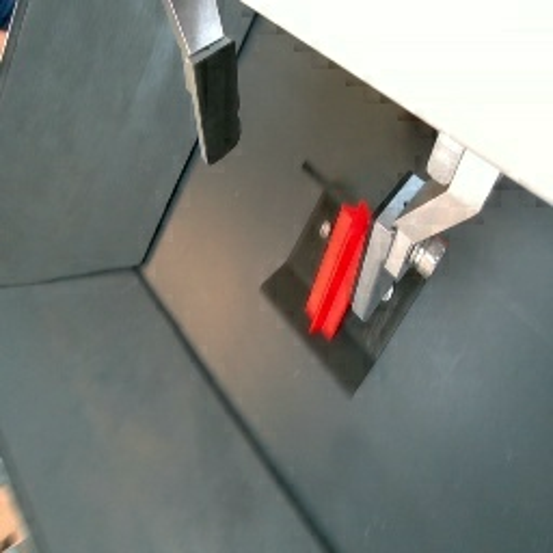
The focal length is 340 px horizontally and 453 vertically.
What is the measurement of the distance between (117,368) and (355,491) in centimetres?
29.1

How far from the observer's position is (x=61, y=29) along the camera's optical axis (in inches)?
14.29

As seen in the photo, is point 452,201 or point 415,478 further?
point 415,478

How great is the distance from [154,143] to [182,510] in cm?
31.8

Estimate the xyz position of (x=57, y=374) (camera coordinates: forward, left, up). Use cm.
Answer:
(39.9, 25.4, -8.8)

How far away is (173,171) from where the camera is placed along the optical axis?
1.410 ft

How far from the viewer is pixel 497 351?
285mm

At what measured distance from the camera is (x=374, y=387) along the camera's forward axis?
1.082ft

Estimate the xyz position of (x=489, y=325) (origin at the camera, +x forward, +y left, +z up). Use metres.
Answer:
(0.288, -0.189, -0.031)

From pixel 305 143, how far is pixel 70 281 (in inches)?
13.52

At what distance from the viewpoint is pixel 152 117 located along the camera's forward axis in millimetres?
406

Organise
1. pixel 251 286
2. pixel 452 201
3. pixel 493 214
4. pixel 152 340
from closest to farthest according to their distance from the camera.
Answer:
pixel 452 201, pixel 493 214, pixel 251 286, pixel 152 340

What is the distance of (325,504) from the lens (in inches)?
13.83

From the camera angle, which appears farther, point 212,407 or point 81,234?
point 81,234

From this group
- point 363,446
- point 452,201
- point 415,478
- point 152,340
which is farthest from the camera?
point 152,340

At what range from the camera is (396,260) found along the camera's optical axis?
0.350 feet

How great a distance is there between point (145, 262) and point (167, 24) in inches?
8.90

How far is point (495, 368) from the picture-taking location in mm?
285

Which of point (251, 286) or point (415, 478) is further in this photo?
point (251, 286)

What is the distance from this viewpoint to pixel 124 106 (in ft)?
1.304

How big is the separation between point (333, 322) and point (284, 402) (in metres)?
0.105

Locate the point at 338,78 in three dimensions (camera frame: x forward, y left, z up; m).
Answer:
(0.348, -0.070, 0.154)

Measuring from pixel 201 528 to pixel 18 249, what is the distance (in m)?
0.352
